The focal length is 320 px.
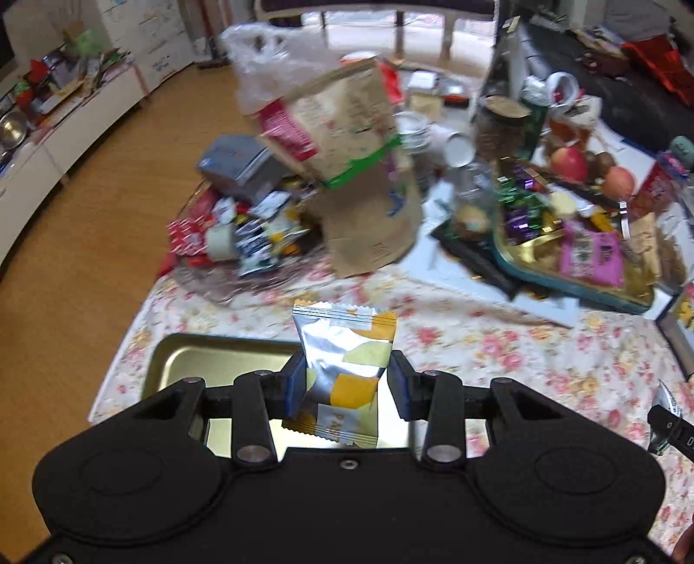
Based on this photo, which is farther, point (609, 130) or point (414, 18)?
point (414, 18)

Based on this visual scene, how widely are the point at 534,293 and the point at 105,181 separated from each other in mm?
1635

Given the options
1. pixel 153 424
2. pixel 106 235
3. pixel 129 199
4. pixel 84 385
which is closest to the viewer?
pixel 153 424

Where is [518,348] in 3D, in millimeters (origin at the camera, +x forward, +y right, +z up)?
(347, 203, -79)

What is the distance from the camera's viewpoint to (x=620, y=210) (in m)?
0.371

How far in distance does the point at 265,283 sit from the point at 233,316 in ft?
0.193

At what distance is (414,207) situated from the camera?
41.4 cm

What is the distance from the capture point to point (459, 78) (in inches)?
25.09

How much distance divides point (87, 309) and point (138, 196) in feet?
1.583

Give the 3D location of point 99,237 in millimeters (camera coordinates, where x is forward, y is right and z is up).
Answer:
(929, -930, 169)

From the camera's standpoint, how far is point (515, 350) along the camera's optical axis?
0.347 metres

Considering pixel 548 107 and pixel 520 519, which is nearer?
pixel 520 519

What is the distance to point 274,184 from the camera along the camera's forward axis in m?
0.435

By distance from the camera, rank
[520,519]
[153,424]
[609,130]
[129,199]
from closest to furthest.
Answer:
[520,519] < [153,424] < [609,130] < [129,199]

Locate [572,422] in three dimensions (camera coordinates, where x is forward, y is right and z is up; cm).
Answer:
(6.0, 5.5, -3.4)

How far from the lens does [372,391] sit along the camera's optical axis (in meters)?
0.129

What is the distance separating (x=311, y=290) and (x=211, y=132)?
117.9 centimetres

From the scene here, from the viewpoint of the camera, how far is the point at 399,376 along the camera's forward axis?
114 mm

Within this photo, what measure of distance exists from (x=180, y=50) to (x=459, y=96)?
226.1cm

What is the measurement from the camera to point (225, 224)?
1.334ft

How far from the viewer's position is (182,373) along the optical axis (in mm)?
352

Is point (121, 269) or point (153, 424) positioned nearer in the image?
point (153, 424)

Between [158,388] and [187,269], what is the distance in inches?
6.43
